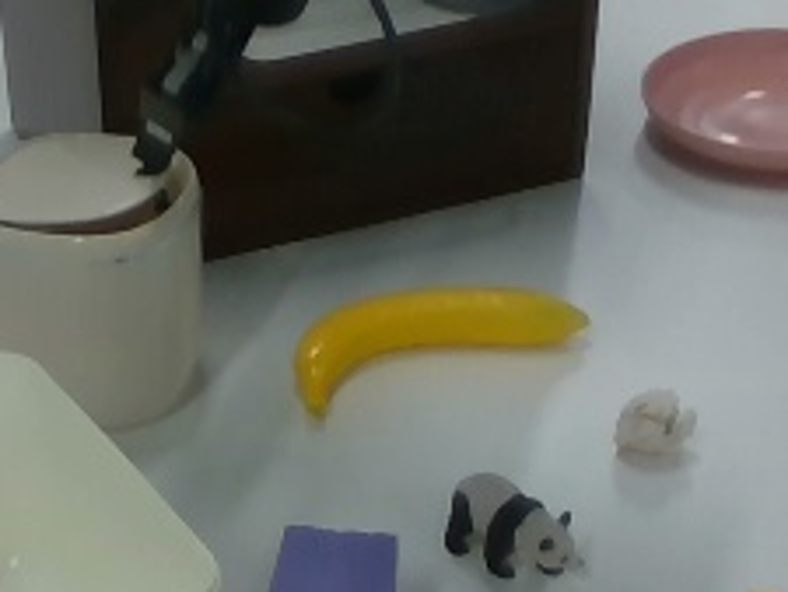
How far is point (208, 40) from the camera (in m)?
1.12
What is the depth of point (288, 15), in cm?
111.1
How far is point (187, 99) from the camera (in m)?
1.12
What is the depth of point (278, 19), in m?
1.11
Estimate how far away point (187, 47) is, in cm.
112.0
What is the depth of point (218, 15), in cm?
110.5
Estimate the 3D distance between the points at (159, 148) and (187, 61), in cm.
8.7
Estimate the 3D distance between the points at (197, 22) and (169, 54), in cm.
4.5
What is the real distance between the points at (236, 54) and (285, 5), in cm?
4.5
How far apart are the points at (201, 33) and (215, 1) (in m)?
0.02
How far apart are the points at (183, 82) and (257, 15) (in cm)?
5.1
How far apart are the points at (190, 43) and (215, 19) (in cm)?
2.0
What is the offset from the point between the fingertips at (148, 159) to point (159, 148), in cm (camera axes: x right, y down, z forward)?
0.6, -0.2, -2.4
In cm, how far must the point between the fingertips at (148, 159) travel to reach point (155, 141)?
2.7
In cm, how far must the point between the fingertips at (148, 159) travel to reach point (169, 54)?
8.2
